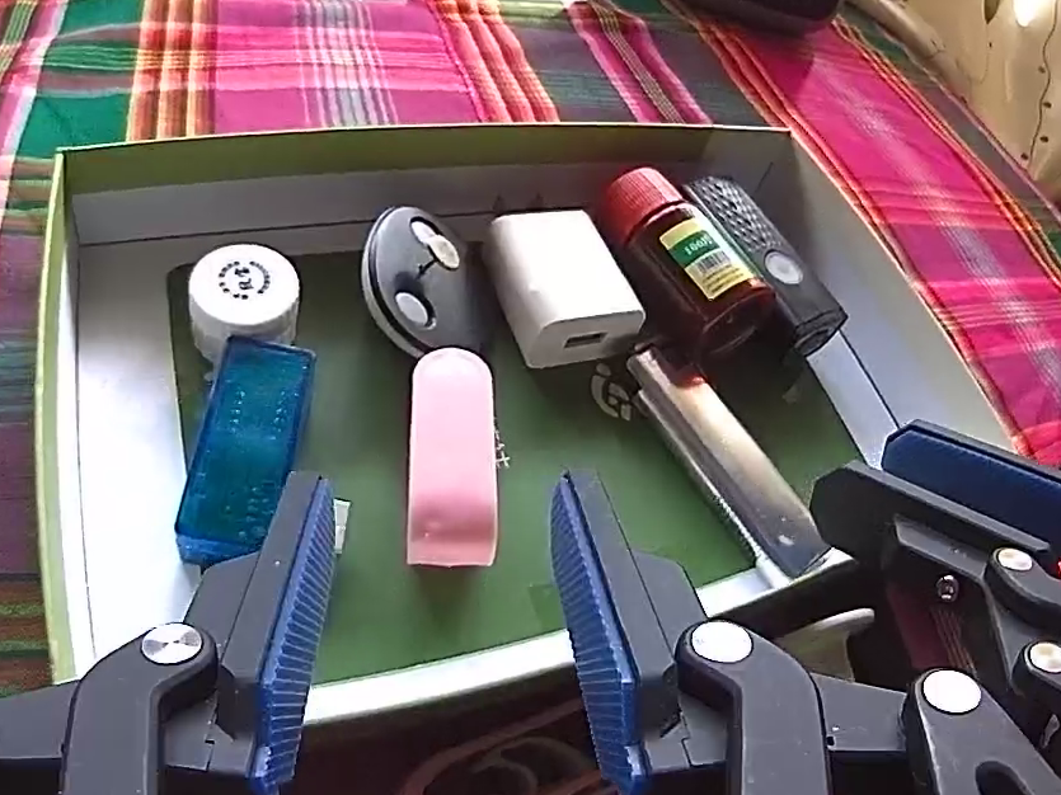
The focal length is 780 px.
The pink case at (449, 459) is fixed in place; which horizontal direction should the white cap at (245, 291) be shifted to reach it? right
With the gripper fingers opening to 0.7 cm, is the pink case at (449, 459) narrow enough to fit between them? no
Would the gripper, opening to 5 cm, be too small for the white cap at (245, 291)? no
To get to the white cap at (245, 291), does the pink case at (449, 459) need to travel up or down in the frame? up
